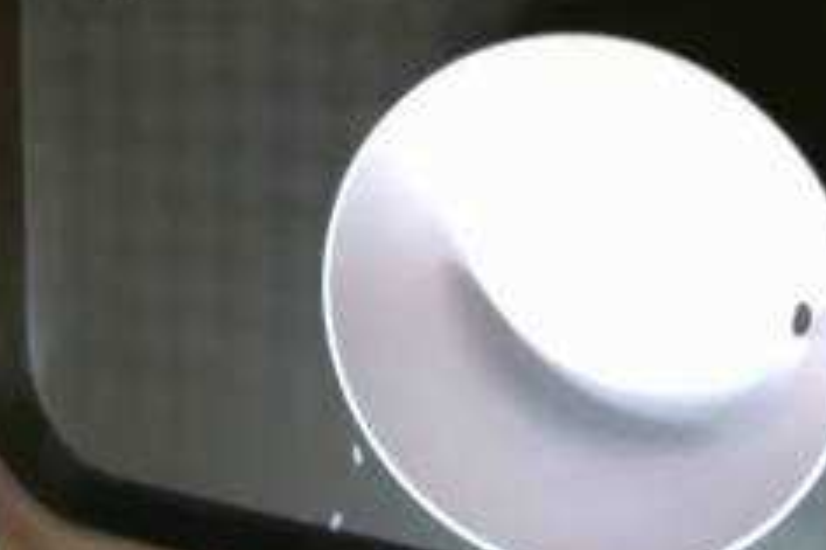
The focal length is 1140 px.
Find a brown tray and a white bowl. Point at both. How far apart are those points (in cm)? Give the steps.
Brown tray: at (187, 64), depth: about 32.3 cm
White bowl: at (593, 296), depth: about 28.8 cm
Difference in the image plane: about 12.9 cm
Depth difference = 32.3 - 28.8 = 3.5 cm
Straight-line distance = sqrt(difference in the image plane^2 + depth difference^2) = sqrt(12.9^2 + 3.5^2) = 13.4 cm
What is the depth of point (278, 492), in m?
0.333
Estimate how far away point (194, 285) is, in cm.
33.3
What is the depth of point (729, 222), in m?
0.273
